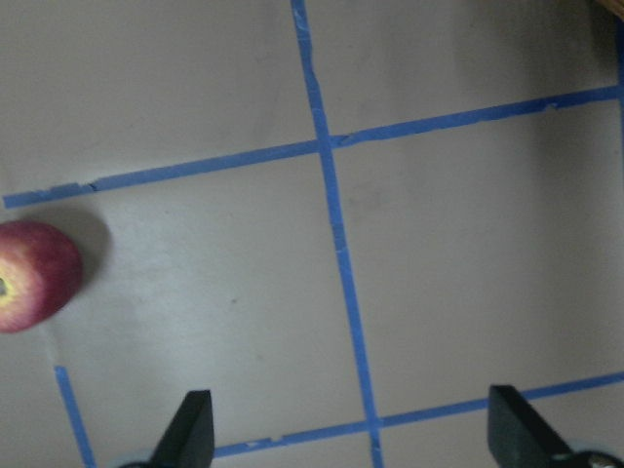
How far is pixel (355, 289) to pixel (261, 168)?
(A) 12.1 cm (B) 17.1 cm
A
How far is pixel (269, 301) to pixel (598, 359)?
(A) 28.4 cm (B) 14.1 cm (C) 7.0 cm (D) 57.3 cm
A
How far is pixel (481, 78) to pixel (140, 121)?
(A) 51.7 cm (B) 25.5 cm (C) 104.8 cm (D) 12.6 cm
B
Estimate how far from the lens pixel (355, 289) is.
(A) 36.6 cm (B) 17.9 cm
A
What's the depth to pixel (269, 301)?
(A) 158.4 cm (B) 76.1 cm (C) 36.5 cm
C
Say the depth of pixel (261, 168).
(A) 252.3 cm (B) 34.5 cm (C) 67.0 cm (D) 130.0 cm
B
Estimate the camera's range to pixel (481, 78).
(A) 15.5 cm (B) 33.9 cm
B
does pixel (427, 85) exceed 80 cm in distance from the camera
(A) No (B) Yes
A
